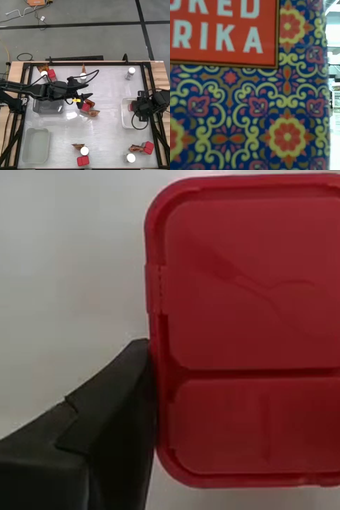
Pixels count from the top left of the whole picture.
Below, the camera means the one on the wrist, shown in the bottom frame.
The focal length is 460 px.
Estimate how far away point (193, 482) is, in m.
0.094
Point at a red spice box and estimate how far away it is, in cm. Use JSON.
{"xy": [264, 330], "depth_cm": 8.9}
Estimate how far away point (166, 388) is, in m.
0.092
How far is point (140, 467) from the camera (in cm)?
8.4
